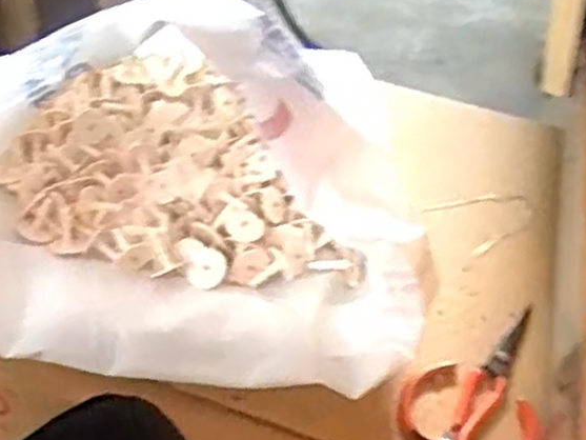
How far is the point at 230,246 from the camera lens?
0.70 meters

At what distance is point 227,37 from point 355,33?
1.54 metres

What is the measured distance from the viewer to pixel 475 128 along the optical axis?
855 mm

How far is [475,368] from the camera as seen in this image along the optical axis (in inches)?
26.49

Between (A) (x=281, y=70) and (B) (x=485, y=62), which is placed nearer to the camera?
(A) (x=281, y=70)

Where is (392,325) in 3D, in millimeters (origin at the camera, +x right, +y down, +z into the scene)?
(76, 82, 614)

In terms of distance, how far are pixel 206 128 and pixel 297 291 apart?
0.18m

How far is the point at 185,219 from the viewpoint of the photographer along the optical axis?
0.72 m

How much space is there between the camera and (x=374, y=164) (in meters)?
0.58

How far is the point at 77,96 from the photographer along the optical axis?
779 mm

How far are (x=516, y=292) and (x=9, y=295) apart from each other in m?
0.46

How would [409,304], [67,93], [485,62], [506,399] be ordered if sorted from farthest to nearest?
[485,62]
[67,93]
[506,399]
[409,304]

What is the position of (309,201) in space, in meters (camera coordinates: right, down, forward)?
(0.012, -0.013, 0.589)

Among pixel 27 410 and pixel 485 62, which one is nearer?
pixel 27 410

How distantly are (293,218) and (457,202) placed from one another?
0.17 m

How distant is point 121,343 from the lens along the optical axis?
62.8 centimetres

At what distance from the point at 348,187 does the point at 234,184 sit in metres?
0.18

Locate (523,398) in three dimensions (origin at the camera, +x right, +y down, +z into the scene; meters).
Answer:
(0.187, 0.147, 0.666)

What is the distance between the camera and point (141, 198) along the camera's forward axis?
2.376 ft

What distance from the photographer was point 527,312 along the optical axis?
0.73 meters

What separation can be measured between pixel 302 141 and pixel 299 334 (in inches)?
6.60

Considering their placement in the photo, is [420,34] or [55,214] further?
[420,34]

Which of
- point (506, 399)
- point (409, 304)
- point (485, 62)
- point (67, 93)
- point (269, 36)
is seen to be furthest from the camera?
point (485, 62)
